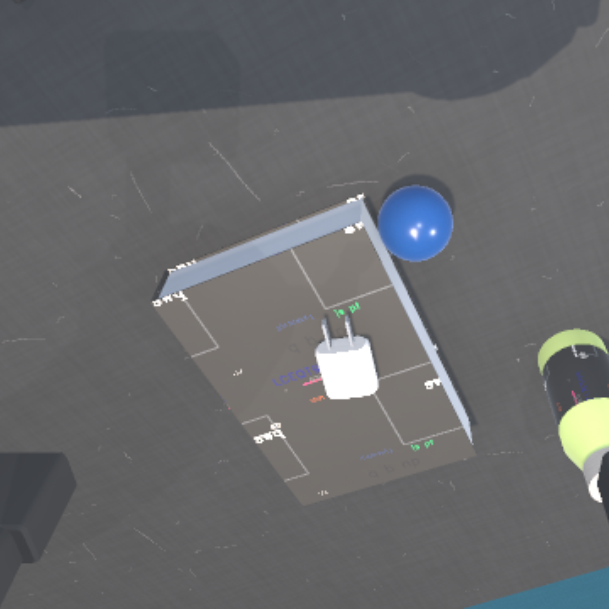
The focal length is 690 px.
To center the gripper on the bottle, go left or right? right
So if I just push forward from here, do I pass within 4cm of the ball? Return a boolean. false
By how much should the gripper move forward to bring its tips level with the charger (cm)? 22.7cm
If we only count the gripper's forward direction, how far is the bottle from the fingertips (cm)? 21.7cm
The book sideways from the fingers: how far (cm)? left: 5.5cm
I'm aiming for the surface at 34,259: left or right from here? left
